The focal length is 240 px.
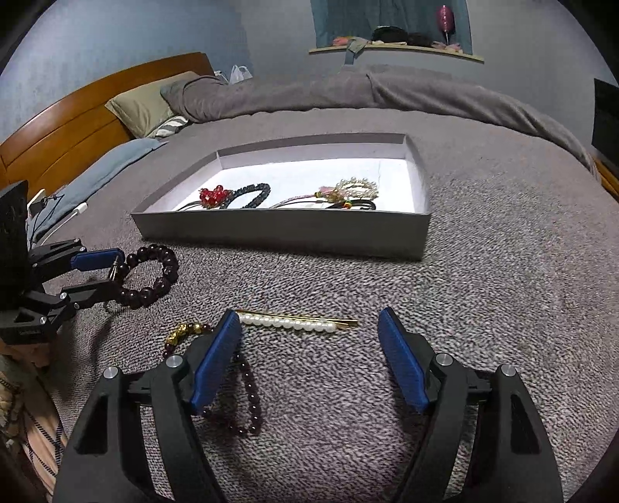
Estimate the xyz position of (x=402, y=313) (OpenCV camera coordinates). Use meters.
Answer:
(0.052, 0.032, 0.118)

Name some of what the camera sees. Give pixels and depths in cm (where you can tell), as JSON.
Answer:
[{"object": "pearl hairpin", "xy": [298, 321], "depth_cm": 12.3}, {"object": "dark red bead bracelet", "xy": [236, 387]}, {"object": "grey box", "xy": [282, 232], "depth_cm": 16.3}]

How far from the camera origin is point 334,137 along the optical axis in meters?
0.284

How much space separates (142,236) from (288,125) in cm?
45.3

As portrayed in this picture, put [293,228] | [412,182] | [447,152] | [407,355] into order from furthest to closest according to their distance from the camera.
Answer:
[447,152], [412,182], [293,228], [407,355]

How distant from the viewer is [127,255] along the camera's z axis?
22.0 centimetres

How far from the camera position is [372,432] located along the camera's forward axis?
82 millimetres

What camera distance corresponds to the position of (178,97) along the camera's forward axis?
36.69 inches

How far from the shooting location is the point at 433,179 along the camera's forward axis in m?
0.226

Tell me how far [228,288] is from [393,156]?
251 mm

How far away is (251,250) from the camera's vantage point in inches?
7.04

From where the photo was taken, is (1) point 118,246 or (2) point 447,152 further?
(2) point 447,152

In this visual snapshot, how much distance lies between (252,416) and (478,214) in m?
0.230

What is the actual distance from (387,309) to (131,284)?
0.214 m

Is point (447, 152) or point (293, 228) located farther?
point (447, 152)

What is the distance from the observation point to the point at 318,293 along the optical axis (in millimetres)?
138

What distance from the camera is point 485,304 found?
0.353 feet

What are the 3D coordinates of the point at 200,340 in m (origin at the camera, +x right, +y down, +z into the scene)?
(-0.044, 0.036, 0.088)
